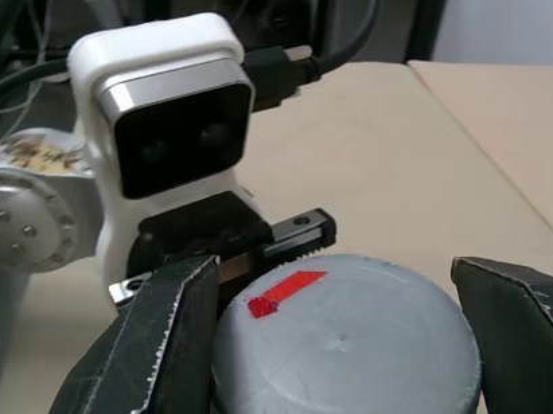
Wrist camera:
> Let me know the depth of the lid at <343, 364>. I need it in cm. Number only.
8.2
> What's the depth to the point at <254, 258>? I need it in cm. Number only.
17.2
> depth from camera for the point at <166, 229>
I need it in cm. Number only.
16.7
